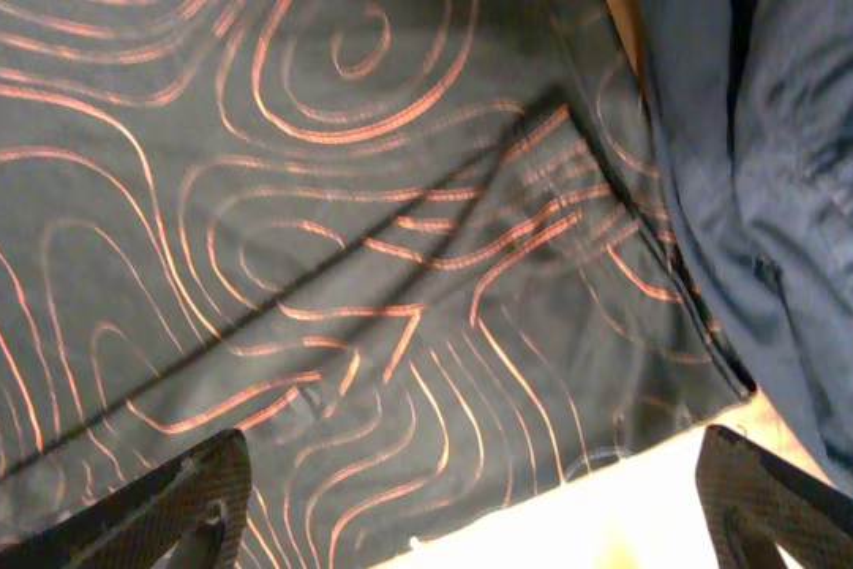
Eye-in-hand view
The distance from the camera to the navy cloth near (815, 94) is 16.0 cm.
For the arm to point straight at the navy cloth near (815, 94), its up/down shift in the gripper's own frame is 5.9 cm up.
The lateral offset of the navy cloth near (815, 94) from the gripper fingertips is 10.9 cm right.
